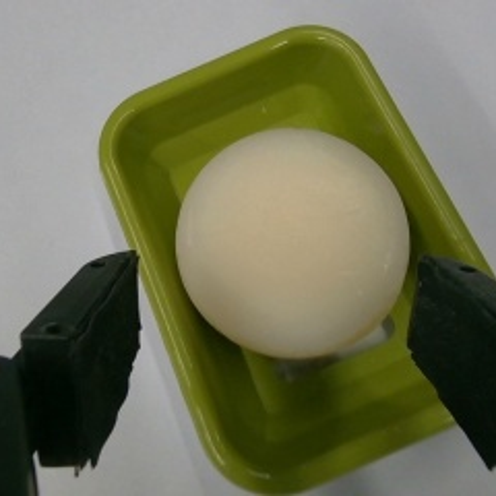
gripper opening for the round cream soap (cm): 7
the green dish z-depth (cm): 16
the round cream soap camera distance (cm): 12
